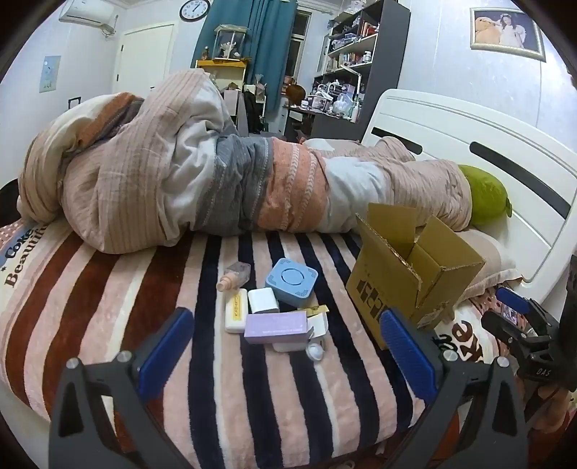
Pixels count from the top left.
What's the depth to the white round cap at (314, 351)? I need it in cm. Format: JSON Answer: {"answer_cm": 28.3}
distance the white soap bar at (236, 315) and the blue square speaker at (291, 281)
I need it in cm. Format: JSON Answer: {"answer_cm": 11.8}
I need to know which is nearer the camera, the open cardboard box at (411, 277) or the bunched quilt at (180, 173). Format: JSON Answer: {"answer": "open cardboard box"}
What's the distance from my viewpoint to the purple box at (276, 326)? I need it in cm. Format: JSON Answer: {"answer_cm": 28.5}
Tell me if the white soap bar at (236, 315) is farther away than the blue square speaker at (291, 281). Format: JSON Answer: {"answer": false}
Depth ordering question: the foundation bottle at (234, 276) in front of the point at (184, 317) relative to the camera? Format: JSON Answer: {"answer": false}
